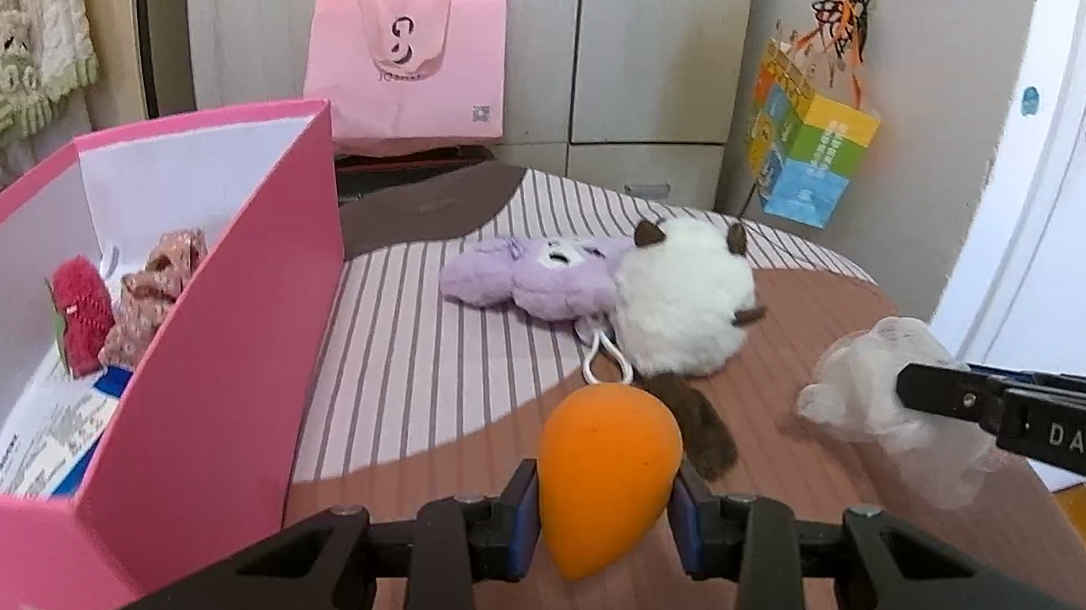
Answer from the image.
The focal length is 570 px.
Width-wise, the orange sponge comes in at 3cm.
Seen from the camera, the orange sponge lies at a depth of 13cm.
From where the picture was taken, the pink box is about 14cm away.
